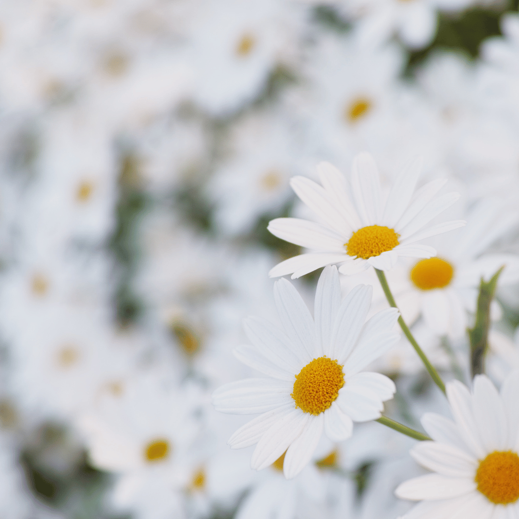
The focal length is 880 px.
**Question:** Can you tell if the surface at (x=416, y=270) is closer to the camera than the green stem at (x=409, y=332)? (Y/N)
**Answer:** N

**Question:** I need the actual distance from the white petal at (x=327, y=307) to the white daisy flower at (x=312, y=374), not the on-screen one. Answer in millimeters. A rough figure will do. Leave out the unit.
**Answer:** 16

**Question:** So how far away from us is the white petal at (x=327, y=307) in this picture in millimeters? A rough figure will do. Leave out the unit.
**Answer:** 210

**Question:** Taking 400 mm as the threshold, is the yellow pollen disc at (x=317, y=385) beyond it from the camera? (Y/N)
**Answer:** N

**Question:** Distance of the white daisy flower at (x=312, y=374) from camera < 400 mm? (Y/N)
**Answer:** Y

